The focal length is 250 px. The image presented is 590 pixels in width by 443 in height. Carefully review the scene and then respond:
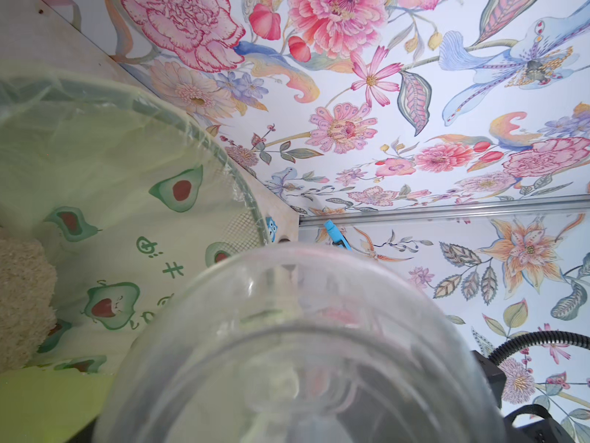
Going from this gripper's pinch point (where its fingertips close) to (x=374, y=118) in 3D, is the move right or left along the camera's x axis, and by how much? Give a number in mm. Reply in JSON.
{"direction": "right", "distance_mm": 146}

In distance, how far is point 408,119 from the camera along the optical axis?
44.9cm

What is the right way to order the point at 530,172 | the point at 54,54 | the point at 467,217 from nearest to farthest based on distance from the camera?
the point at 54,54
the point at 530,172
the point at 467,217

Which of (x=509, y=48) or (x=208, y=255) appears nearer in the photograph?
(x=208, y=255)

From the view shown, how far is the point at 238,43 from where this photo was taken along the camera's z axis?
0.335 meters

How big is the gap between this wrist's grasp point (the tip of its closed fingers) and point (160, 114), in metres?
0.137

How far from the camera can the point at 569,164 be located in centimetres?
54.9

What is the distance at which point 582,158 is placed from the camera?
0.526 meters

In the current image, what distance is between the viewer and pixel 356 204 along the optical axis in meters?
0.863

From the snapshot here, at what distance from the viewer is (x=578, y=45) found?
304 millimetres

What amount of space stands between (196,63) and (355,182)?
0.473 meters

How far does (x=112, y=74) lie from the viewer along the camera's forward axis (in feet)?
1.206

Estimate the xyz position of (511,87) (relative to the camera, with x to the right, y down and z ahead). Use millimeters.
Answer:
(333, -193, 369)

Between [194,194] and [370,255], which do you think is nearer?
[194,194]

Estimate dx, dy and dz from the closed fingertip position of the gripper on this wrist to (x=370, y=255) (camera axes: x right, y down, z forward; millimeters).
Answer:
(274, 67, 802)

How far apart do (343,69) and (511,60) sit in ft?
0.753

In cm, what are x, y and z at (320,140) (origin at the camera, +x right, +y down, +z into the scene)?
(5.4, -16.2, 52.6)

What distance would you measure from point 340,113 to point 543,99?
32.5 cm

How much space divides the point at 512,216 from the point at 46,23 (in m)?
1.095

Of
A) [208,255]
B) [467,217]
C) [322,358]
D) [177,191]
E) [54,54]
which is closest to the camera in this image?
[322,358]

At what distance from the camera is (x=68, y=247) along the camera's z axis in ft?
0.778

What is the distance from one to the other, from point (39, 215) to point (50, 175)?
0.219 ft

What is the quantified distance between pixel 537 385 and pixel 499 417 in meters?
0.888

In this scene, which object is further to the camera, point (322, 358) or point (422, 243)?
point (422, 243)

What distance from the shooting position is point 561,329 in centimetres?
64.7

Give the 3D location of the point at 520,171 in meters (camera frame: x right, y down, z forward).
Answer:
(0.551, -0.114, 0.588)

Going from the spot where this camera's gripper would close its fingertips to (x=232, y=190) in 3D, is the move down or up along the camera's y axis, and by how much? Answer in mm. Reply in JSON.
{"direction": "up", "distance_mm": 72}
